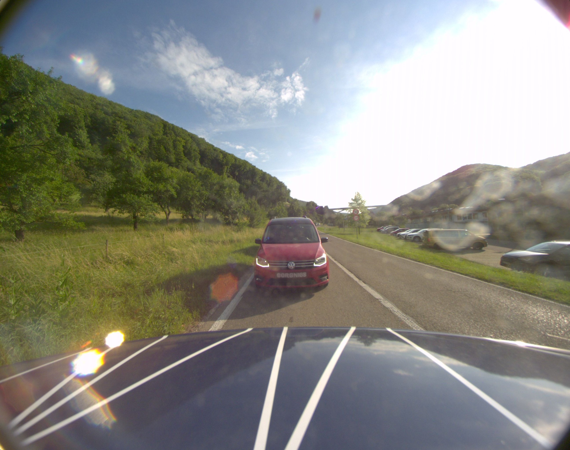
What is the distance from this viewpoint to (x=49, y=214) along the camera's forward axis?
481 inches

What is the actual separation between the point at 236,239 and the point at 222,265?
8.91m

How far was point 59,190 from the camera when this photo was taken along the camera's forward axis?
11793 millimetres

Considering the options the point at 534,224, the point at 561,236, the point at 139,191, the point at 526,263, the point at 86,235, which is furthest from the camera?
the point at 534,224

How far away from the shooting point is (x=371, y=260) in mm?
8821

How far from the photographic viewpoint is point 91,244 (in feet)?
39.3

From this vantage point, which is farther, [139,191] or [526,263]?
[139,191]

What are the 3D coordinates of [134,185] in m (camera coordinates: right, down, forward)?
(-13.00, -3.61, 17.21)

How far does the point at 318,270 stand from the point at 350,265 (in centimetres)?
434

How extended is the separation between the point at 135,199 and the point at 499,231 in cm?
4668

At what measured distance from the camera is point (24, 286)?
174 inches

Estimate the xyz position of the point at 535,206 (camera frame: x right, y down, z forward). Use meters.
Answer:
(29.68, -2.44, 23.79)

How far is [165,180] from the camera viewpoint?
21498mm

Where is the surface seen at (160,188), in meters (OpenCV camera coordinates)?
(-12.11, -3.69, 19.28)

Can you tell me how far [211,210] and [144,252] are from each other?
19.1m

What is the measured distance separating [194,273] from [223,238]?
10.7 m

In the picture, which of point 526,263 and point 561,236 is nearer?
point 526,263

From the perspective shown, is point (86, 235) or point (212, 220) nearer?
point (86, 235)

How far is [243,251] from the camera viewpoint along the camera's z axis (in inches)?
475

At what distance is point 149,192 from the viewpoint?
763 inches

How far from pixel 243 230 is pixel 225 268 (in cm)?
1836

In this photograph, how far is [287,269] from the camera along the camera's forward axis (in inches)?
163

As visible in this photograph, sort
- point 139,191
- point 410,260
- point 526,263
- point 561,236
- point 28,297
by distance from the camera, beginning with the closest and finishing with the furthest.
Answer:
1. point 28,297
2. point 410,260
3. point 526,263
4. point 139,191
5. point 561,236
